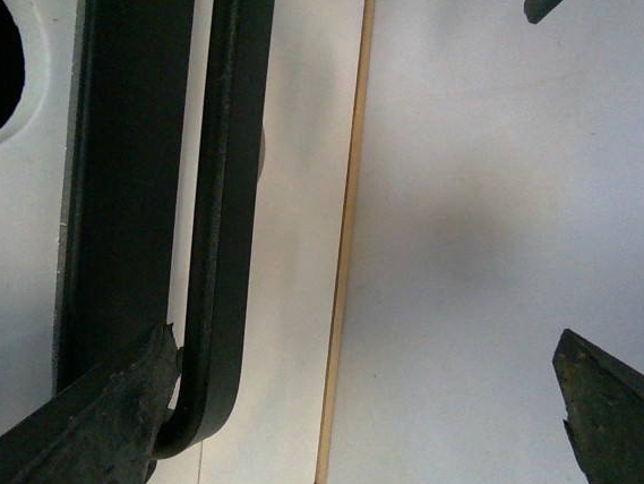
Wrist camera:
If I'm looking through this camera, how far away is the black bar handle @ (x=224, y=206)?
1. 1.5 inches
2. 3.5 inches
3. 2.3 inches
4. 1.0 inches
2. 3.5 inches
If I'm looking through this camera, how far away is pixel (x=214, y=186)?
1. 1.7 inches
2. 3.5 inches
2. 3.5 inches
If I'm looking through this camera, how far away is pixel (x=273, y=393)?
1. 4.0 inches
2. 26.6 inches
3. 14.1 inches
4. 7.5 inches
4. 7.5 inches
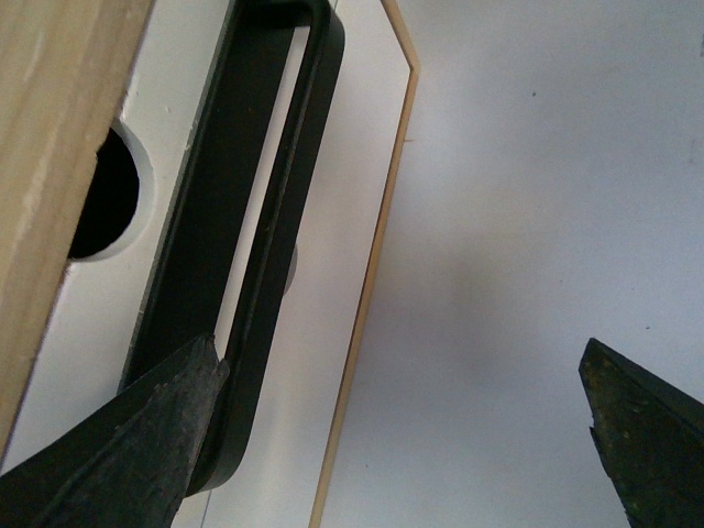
If I'm looking through this camera, how far away is the handle @ (x=264, y=220)?
1. 5.0 inches
2. 2.4 inches
3. 10.7 inches
4. 1.1 inches
1. 5.0 inches
If I'm looking through this camera, how far away is pixel (x=578, y=125)?
1. 1.2 inches
2. 2.5 inches
3. 5.1 inches
4. 10.3 inches
4. 10.3 inches
If I'm looking through this camera, how far away is pixel (x=256, y=327)?
1. 2.4 inches
2. 4.9 inches
3. 1.2 inches
2. 4.9 inches
